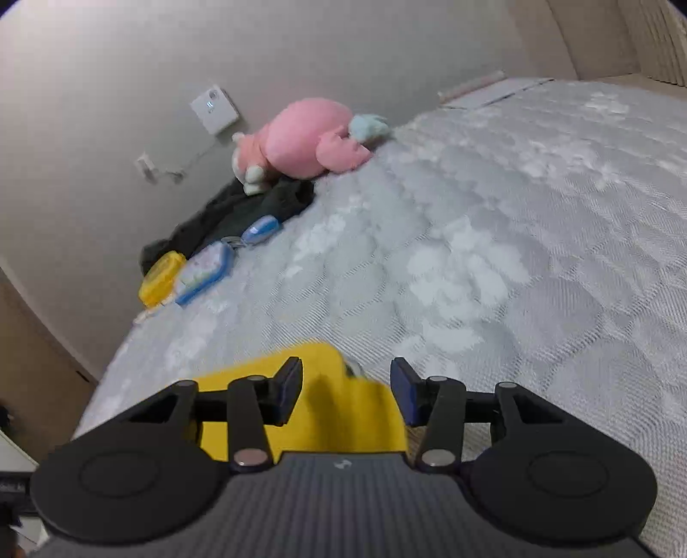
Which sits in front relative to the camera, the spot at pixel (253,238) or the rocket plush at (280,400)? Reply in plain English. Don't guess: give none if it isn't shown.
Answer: none
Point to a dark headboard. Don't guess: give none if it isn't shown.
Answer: none
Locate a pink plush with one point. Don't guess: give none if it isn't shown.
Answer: (305,137)
